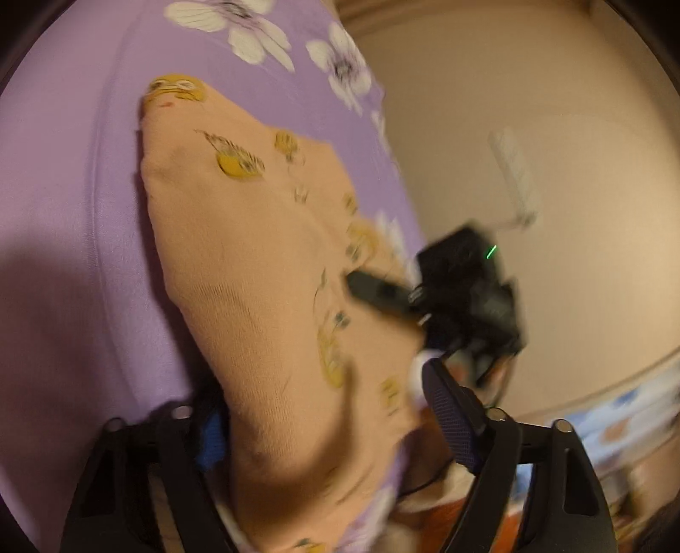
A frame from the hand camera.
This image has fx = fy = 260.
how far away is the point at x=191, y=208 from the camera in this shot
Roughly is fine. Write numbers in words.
Seven centimetres.
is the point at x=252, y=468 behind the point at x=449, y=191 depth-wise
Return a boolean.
False
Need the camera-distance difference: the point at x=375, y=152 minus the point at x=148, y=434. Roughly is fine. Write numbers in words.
Thirty-five centimetres.
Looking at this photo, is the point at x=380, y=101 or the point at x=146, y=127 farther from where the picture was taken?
The point at x=380, y=101.
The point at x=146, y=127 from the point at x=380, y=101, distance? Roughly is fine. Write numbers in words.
Sixty-seven centimetres.
